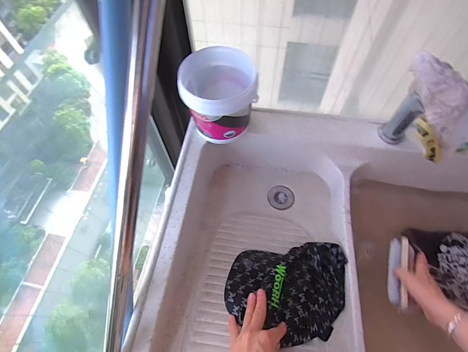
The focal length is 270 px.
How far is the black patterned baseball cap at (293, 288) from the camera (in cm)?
49.8
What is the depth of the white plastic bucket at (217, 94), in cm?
55.6
